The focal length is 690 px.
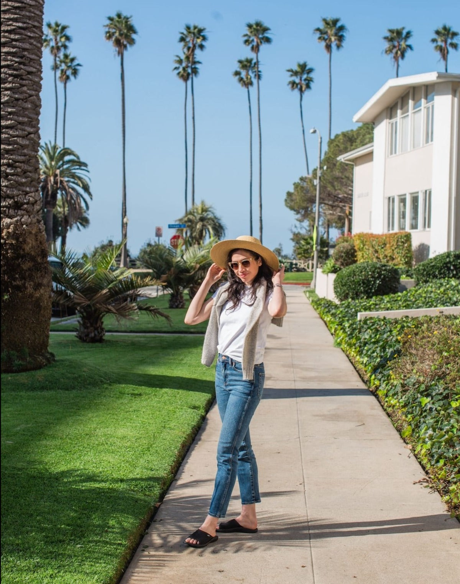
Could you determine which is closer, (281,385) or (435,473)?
(435,473)

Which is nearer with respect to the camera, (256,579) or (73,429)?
(256,579)

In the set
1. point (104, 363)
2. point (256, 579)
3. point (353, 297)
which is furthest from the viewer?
point (353, 297)

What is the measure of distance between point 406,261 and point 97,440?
62.4 feet

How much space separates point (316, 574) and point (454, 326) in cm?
602

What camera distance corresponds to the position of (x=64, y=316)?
2119 cm

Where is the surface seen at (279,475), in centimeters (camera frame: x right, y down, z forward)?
(40, 151, 562)

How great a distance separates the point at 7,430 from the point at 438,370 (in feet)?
14.1

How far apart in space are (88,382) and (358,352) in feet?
13.9

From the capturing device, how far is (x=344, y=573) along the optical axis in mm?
3857

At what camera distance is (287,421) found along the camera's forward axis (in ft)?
24.7

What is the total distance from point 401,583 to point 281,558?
70 centimetres

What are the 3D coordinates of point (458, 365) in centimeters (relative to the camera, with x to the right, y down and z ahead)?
(231, 75, 694)

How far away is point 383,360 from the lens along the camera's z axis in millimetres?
8930

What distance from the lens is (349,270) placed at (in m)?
19.3

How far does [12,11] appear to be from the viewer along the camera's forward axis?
8.86 metres

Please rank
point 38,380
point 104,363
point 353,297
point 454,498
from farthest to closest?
point 353,297 > point 104,363 > point 38,380 > point 454,498

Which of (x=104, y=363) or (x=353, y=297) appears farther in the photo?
(x=353, y=297)

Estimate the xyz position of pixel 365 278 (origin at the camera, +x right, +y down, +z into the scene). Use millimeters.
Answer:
(3712, -377, 18719)

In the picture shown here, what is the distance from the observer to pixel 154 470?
5512 millimetres

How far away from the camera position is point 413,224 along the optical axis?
81.0ft

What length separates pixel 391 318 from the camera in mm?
11852

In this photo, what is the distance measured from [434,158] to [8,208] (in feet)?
56.7
